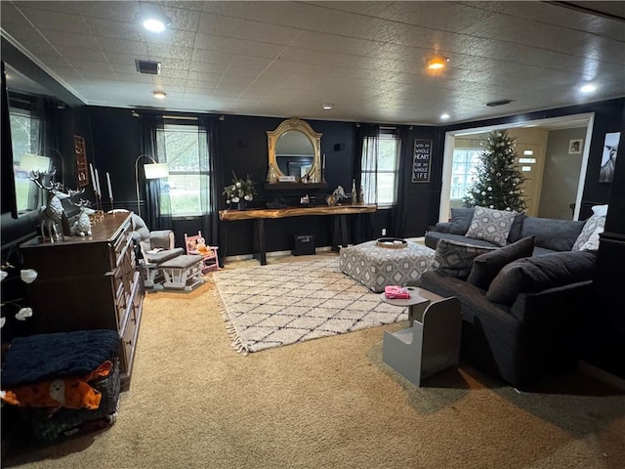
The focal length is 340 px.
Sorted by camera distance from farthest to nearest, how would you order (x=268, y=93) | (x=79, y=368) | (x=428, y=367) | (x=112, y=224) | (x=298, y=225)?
1. (x=298, y=225)
2. (x=268, y=93)
3. (x=112, y=224)
4. (x=428, y=367)
5. (x=79, y=368)

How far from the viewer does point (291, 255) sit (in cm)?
577

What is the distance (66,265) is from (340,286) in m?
2.83

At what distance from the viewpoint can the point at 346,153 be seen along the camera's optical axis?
6062 mm

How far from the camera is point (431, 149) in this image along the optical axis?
259 inches

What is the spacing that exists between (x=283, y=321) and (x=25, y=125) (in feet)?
7.89

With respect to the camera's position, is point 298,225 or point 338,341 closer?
point 338,341

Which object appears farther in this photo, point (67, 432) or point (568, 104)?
point (568, 104)

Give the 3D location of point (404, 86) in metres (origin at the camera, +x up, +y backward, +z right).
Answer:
(1.50, -3.42, 0.94)

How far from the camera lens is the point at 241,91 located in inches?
143

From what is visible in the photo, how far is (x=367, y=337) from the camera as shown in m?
2.93

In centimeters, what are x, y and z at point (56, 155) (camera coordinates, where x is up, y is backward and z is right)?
(63, -272, -206)

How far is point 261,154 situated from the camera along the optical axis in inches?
215

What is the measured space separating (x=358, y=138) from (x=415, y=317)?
4016 millimetres

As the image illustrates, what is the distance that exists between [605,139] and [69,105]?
6.06 m

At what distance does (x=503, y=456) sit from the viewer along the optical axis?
5.58ft

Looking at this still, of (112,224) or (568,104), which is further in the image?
(568,104)

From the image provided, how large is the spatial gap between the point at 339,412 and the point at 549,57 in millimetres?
2908

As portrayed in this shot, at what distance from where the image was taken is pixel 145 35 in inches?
82.0

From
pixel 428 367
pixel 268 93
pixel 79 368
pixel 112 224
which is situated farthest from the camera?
pixel 268 93

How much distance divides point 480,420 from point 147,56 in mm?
3266

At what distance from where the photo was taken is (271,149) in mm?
5449

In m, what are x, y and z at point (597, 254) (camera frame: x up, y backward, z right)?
(-0.14, -2.31, 1.95)
